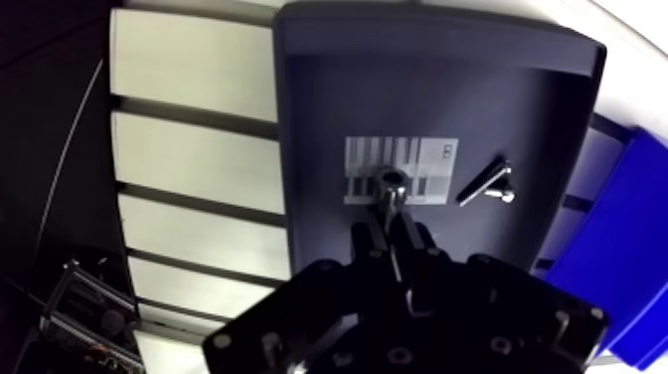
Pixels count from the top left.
Query: What's the camera's distance to point (77, 200)? Answer in centimeters. Tell me briefly.
Result: Roughly 139.6 cm from the viewpoint.
Query: what depth is the bolt at (390, 182) at
Answer in centimeters. Tell me briefly.
Result: Looks like 16.4 cm.
Query: camera to point (445, 107) distance pls
Answer in centimeters. Tell me briefly.
Result: Looks like 15.1 cm.
Query: how far away is point (424, 181) from the camera in this shot
Answer in centimeters. Answer in a sentence.
Result: It's about 17.3 cm away.
Query: Depth of the slotted tabletop at (189, 164) from the viewer? Answer in centimeters. Answer in a sentence.
Result: It's roughly 17.8 cm from the lens.
Query: how far is the slotted tabletop at (189, 164) from the dark tray at (318, 119) in real life
Answer in centimeters. Tell me briefly.
Result: roughly 6.9 cm
Query: How far is the dark tray at (318, 119) from me, looking through this camera? Answer in centimeters. Tell me briefly.
Result: 15.5 cm or so.
